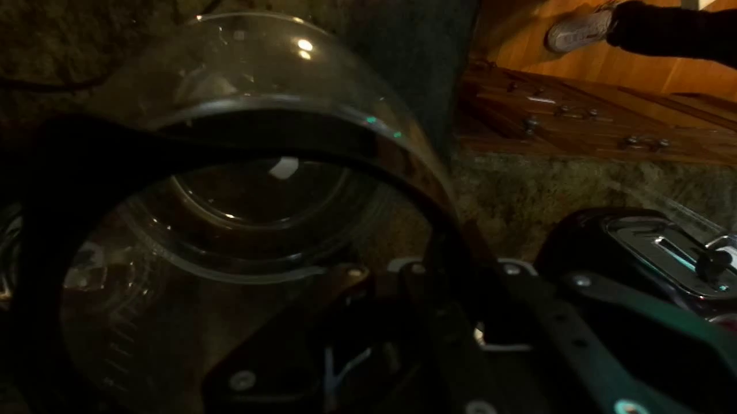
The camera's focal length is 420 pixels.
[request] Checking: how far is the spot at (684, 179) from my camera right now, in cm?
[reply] That's 58.8 centimetres.
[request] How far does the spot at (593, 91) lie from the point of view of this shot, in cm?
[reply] About 119.7 centimetres.
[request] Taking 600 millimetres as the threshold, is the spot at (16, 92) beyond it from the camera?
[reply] no
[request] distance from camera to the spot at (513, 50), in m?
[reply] Looks like 1.300 metres.
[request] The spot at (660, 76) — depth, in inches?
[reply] Somewhere near 59.1 inches.
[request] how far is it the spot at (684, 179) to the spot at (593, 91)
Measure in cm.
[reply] I'd say 70.2 centimetres.
